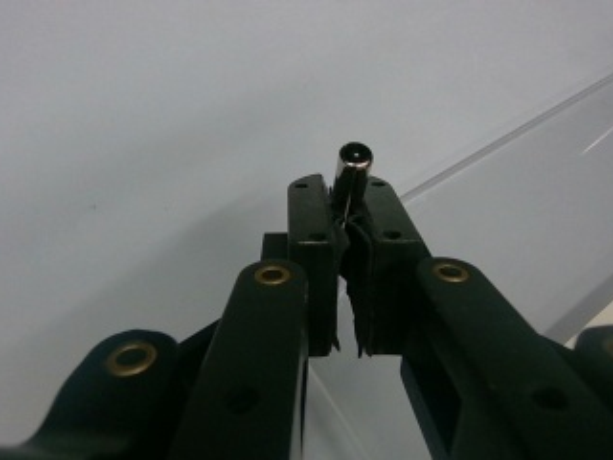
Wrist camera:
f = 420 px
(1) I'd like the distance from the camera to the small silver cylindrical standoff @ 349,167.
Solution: Around 9.2 cm
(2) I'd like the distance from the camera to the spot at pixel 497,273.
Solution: Around 16.2 cm
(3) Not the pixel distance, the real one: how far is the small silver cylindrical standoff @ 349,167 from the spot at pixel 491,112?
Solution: Around 12.3 cm
